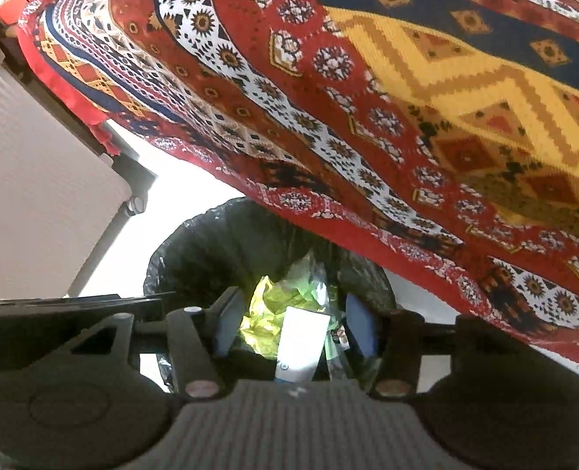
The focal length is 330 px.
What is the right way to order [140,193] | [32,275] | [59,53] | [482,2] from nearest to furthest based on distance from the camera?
[482,2]
[59,53]
[32,275]
[140,193]

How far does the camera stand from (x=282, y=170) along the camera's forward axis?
0.243 metres

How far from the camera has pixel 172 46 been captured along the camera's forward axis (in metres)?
0.152

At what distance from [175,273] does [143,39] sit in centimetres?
29.5

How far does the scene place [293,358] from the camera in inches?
16.94

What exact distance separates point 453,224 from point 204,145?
0.719 ft

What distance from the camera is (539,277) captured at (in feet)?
0.458

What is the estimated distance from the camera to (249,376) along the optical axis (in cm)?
43.6

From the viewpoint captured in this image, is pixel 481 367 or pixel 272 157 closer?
pixel 481 367

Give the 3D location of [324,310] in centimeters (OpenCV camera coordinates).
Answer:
(4.9, 10.8, 45.4)

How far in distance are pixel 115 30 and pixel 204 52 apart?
93mm

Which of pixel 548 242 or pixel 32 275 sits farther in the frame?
pixel 32 275

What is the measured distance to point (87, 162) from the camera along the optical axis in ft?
2.294

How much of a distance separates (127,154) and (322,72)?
942 millimetres

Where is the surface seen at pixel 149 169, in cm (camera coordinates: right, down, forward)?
(-41.5, -18.9, 88.9)

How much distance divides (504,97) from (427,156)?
0.040m

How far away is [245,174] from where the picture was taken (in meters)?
0.265

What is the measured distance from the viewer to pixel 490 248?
0.530 ft

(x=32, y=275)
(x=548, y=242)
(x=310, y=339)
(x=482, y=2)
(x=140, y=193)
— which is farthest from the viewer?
(x=140, y=193)

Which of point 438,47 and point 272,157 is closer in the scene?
point 438,47

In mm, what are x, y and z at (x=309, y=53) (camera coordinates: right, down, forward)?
(7, -70, 111)

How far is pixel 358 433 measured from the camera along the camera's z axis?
4.6 centimetres

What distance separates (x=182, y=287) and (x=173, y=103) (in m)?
0.249
